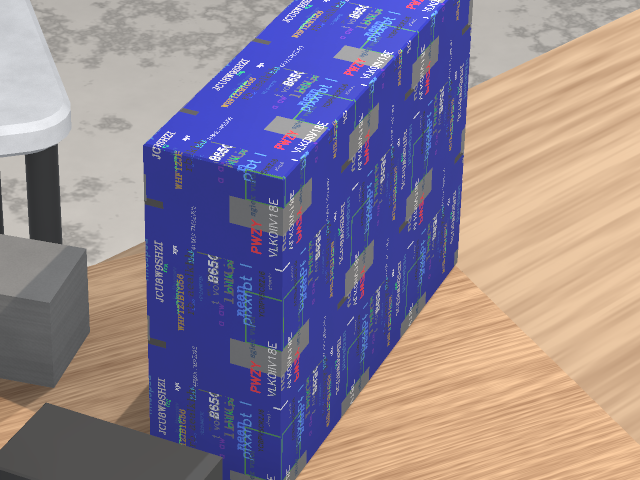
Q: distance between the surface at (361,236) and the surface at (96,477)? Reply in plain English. The vector from the surface at (361,236) to the surface at (96,477) has a length of 17.7 centimetres.
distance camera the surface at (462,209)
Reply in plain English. The depth of the surface at (462,209) is 119.4 centimetres.
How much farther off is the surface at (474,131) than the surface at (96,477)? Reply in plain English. The camera's distance to the surface at (474,131) is greater than its distance to the surface at (96,477) by 36.8 centimetres.
